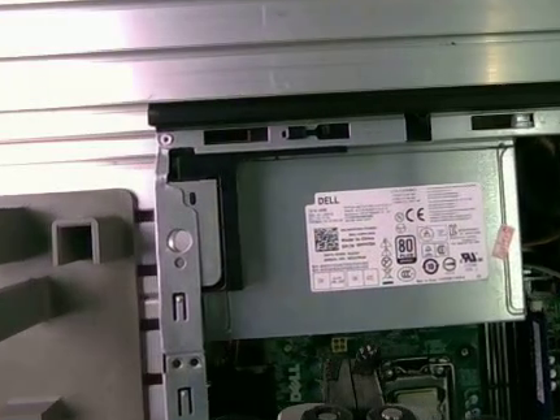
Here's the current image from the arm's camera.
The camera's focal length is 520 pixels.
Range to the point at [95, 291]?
approximately 38.5 centimeters
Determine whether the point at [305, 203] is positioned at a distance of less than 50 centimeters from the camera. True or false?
true
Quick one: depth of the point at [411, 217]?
approximately 22.0 centimeters
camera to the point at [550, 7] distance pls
approximately 36.7 centimeters
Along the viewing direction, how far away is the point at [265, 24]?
approximately 37.8 centimeters
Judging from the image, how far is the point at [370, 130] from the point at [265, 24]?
approximately 20.4 centimeters
